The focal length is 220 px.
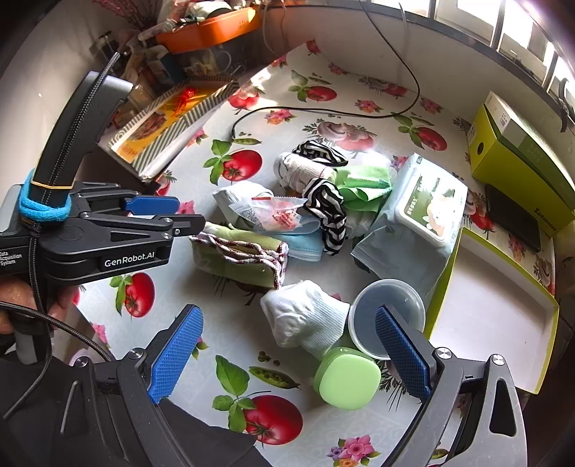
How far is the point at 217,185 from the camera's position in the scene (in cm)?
31.9

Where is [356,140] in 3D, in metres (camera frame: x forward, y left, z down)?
(0.323, -0.114, -0.170)

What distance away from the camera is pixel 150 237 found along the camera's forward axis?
112 mm

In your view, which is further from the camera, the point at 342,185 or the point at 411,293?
the point at 342,185

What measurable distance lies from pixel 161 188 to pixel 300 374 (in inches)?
14.11

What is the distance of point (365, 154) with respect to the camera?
1.012 ft

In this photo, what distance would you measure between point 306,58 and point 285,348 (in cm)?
58.6

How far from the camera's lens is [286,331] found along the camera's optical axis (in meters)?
0.197

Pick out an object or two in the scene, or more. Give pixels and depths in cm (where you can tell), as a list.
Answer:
- clear round lidded tub (366, 317)
- white sock (306, 316): 19.5 cm
- green case (347, 381): 14.8 cm

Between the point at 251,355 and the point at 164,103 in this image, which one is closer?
the point at 251,355

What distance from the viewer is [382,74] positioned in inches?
14.90

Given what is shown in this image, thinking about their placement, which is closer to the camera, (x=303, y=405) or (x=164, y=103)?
(x=303, y=405)

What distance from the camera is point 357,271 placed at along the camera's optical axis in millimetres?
244

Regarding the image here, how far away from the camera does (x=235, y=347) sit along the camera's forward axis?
0.739 ft

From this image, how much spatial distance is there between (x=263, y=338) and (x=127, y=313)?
0.214m

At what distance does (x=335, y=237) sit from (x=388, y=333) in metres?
0.145

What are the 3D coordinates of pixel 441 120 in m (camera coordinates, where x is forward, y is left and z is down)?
(0.340, -0.339, -0.271)

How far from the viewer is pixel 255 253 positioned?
0.715 feet
